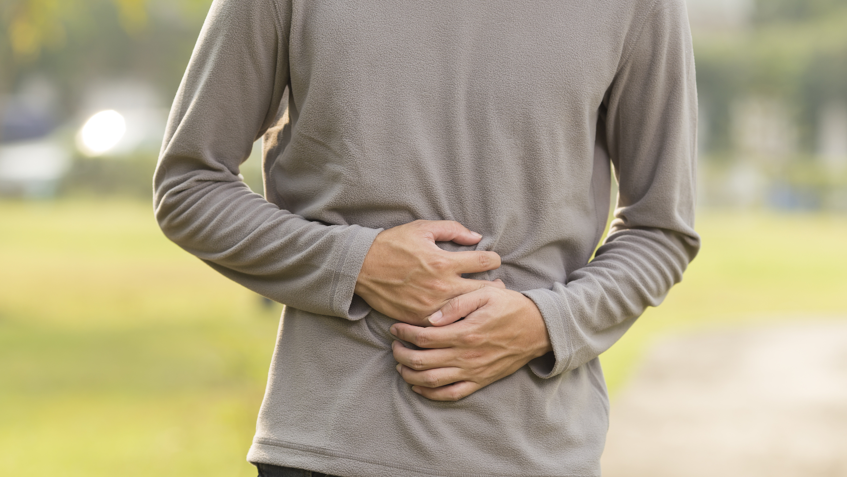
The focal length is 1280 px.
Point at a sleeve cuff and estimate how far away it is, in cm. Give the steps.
Pixel: (351, 273)
Endpoints: (344, 317), (360, 226)
Apparent size = √((360 - 344)² + (317 - 226)²) = 92 px
True size ≈ 9.7 cm
Depth = focal length · true size / apparent size = 1280 · 9.7 / 92 = 135.0 cm
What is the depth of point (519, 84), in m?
1.354
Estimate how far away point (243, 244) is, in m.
1.376
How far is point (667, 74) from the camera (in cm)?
143.9
